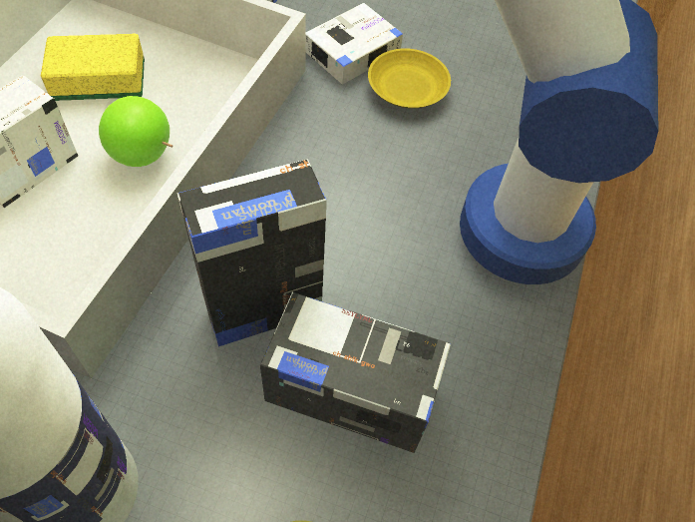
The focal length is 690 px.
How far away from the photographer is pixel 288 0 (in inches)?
32.32

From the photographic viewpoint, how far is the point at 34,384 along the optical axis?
0.32 m

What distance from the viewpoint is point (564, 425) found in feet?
3.84

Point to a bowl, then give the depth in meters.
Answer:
[409,78], 0.756 meters

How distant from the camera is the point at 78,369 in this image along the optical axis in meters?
0.55

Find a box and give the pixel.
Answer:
[351,42]

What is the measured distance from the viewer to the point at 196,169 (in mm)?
594

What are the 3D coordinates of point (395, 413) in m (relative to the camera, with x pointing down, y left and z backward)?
(0.108, -0.034, -0.483)

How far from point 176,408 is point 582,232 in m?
0.38

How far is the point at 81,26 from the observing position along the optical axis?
773 millimetres

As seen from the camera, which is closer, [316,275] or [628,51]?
[628,51]

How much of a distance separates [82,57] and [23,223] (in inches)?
7.36

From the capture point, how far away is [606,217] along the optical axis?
1.40 metres

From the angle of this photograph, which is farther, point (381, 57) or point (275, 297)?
point (381, 57)

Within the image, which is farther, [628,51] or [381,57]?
[381,57]

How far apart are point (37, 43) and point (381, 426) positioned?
1.864ft

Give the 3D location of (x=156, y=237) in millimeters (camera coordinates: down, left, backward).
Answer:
(-20, 159, -570)

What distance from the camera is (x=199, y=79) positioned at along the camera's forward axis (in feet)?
2.42

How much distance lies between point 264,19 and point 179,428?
0.42 meters
